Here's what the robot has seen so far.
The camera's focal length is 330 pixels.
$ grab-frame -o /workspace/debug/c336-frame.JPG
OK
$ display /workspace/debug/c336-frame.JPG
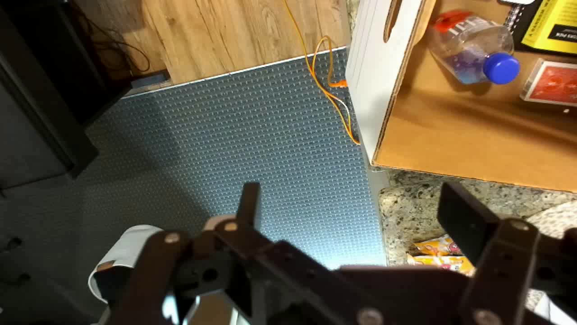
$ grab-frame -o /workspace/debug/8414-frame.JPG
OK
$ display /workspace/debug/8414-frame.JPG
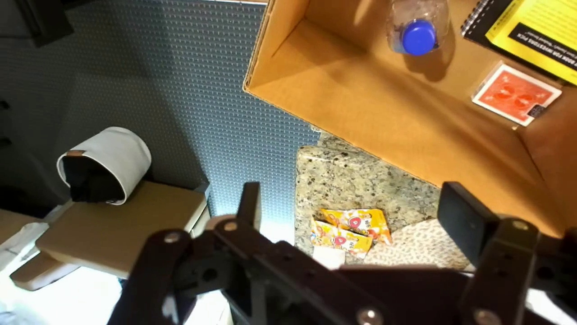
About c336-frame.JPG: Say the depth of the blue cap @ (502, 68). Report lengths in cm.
34.8
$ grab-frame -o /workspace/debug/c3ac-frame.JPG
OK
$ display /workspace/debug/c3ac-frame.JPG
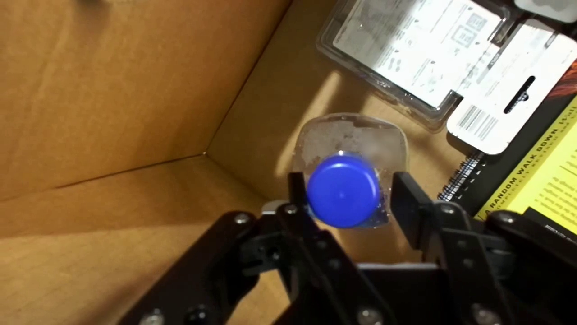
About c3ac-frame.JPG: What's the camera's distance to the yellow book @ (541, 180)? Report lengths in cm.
24.2
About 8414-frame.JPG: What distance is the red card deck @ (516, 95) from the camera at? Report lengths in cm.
47.1
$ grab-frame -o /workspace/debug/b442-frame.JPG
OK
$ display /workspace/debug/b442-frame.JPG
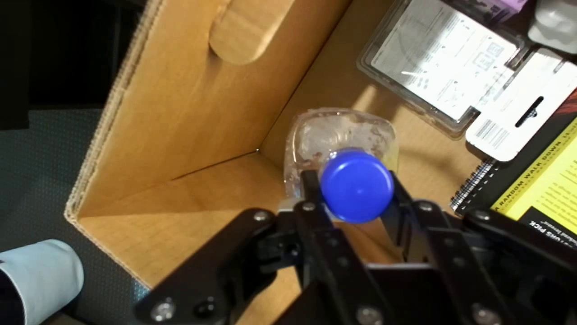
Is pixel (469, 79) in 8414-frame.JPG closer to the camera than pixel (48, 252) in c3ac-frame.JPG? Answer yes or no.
No
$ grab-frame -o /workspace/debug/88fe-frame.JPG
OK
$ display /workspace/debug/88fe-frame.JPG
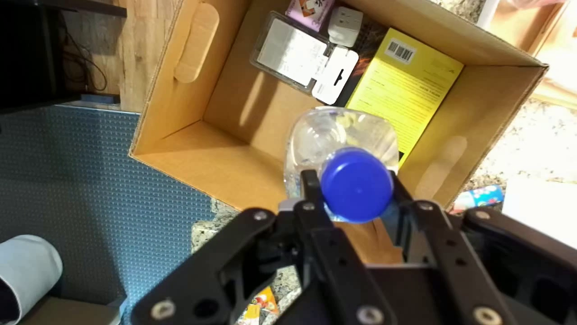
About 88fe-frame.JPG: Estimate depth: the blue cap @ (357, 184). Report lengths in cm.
14.2
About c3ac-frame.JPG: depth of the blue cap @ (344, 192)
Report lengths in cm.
14.2
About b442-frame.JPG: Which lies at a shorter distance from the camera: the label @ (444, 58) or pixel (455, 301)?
pixel (455, 301)
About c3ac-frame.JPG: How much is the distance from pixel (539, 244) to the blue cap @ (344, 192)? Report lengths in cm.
6.8
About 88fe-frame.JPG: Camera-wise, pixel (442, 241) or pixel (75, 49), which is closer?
pixel (442, 241)
